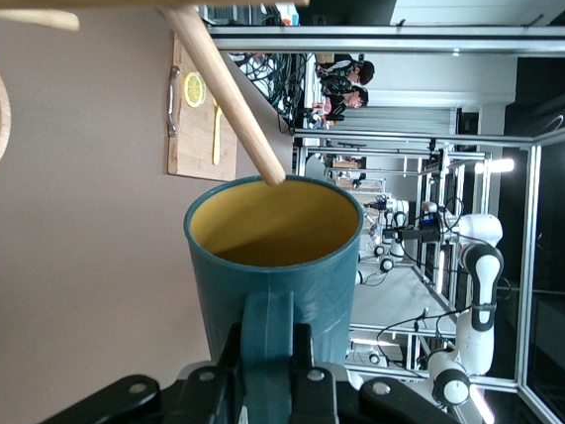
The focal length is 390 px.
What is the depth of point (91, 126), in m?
0.449
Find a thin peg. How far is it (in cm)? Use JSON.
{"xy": [227, 96], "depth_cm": 13.9}
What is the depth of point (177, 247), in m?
0.696
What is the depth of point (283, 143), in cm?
163.8
